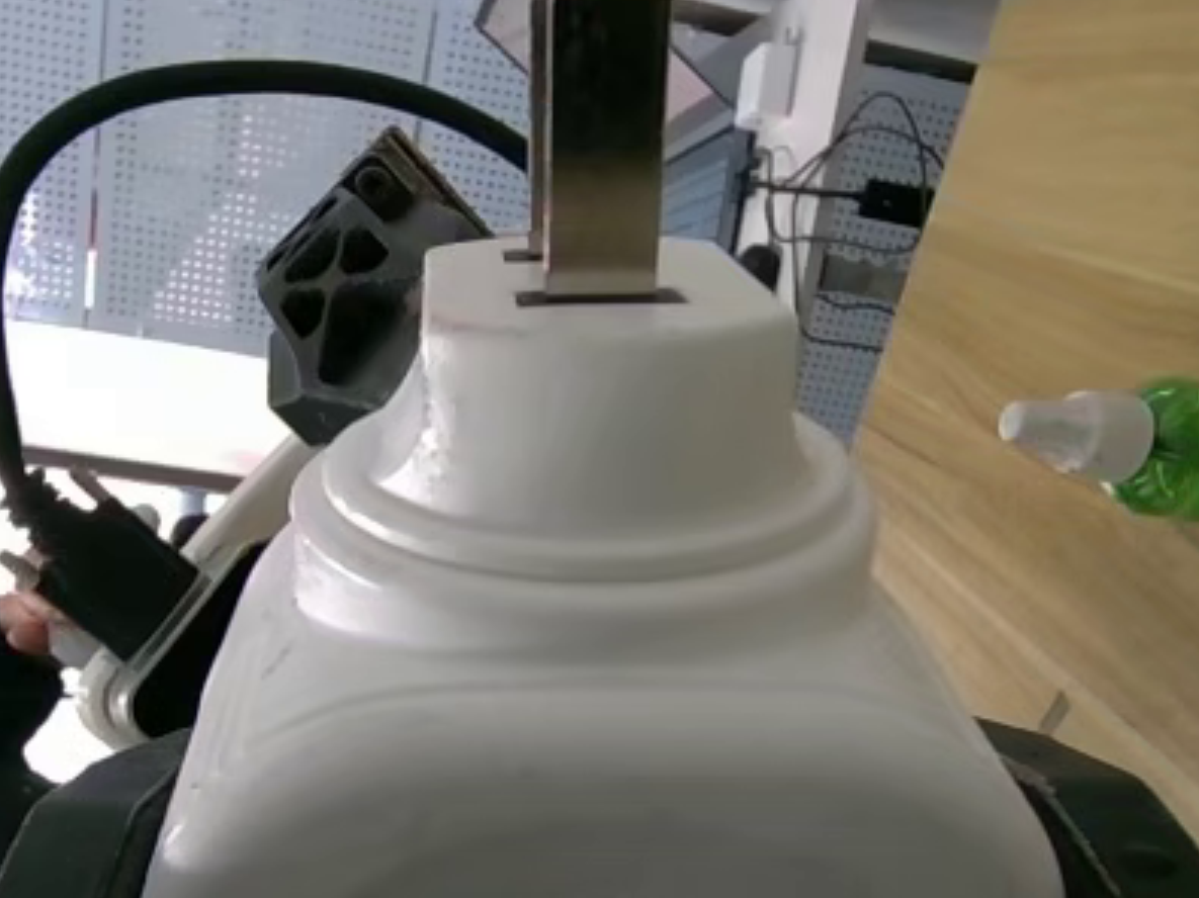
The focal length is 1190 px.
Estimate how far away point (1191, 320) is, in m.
0.447
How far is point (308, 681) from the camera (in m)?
0.070
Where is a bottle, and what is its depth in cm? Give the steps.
Pixel: (1179, 447)
Edges: (1131, 507), (1145, 386)
Apparent span = sqrt((1145 - 1131)^2 + (507 - 386)^2) = 122 px
Physical span ≈ 4.1 cm
Distance from the camera = focal length * physical span / apparent span = 1190 * 4.1 / 122 = 40.0 cm
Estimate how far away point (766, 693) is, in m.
0.066
